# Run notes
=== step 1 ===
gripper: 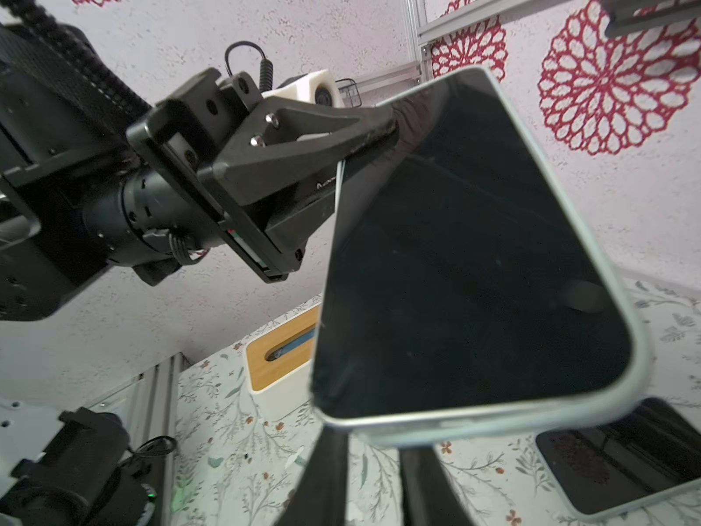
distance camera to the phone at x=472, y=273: 7.4cm
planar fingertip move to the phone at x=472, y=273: 2.4cm right, then 5.1cm up
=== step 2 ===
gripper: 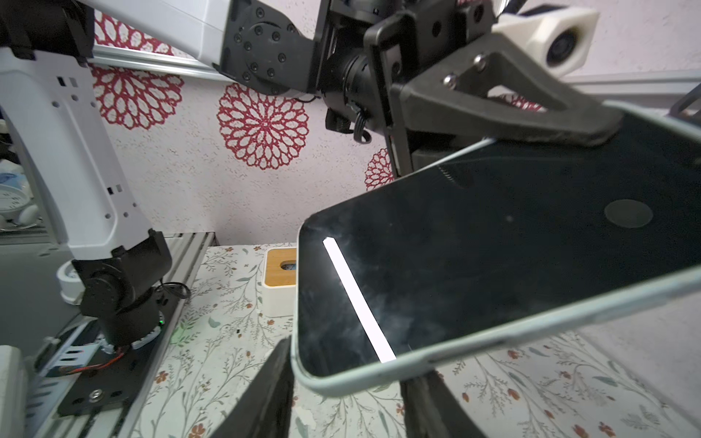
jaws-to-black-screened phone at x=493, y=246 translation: 4.8cm right, then 4.3cm up, then 0.6cm forward
